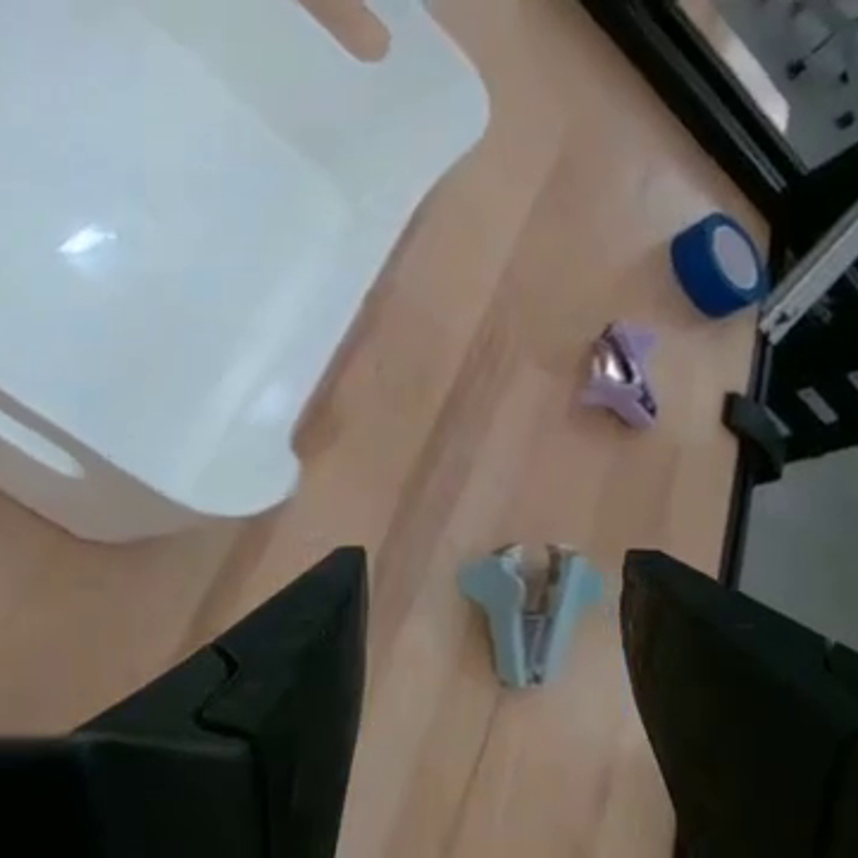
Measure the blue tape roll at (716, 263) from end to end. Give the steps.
Actual span ≈ 6.0 cm
Endpoints: (696, 223), (739, 310)
Apparent span = √((739 - 696)² + (310 - 223)²) = 97 px
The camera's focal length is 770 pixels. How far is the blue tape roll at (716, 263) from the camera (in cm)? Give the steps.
Distance = focal length · actual span / apparent span = 770 · 6.0 / 97 = 47.6 cm
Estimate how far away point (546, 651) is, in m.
0.30
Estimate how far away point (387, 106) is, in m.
0.28
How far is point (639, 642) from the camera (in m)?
0.10
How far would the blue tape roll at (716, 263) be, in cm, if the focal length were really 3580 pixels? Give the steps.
Distance = focal length · actual span / apparent span = 3580 · 6.0 / 97 = 221.4 cm
